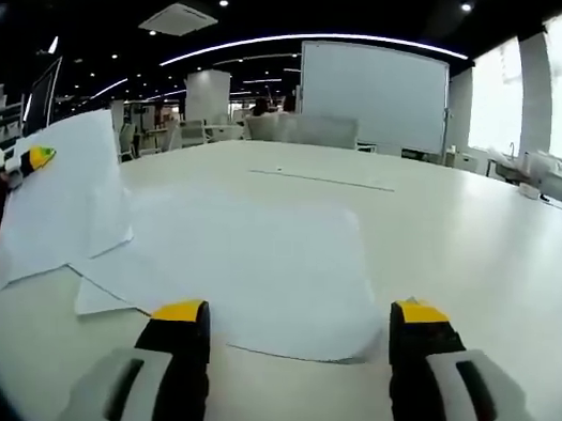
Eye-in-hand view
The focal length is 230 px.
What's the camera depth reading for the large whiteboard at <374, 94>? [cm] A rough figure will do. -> roughly 107 centimeters
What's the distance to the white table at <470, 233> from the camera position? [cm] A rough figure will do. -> roughly 22 centimeters
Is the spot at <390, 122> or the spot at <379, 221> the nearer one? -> the spot at <379, 221>
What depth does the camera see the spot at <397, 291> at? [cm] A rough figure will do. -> roughly 14 centimeters
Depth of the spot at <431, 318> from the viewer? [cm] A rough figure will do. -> roughly 8 centimeters
